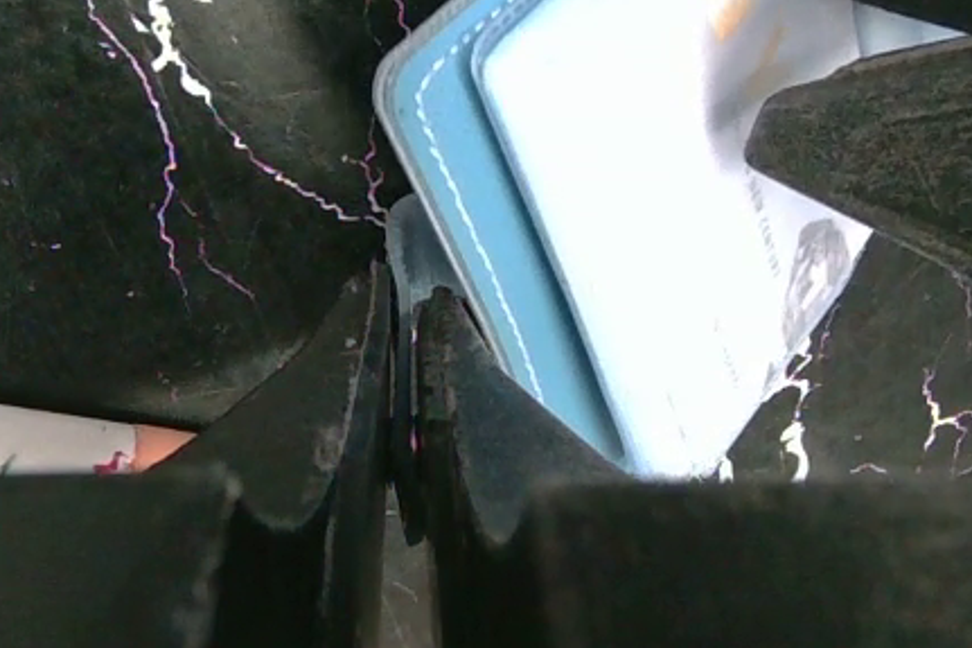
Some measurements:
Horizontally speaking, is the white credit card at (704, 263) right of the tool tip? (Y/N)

Y.

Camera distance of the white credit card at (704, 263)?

147 millimeters.

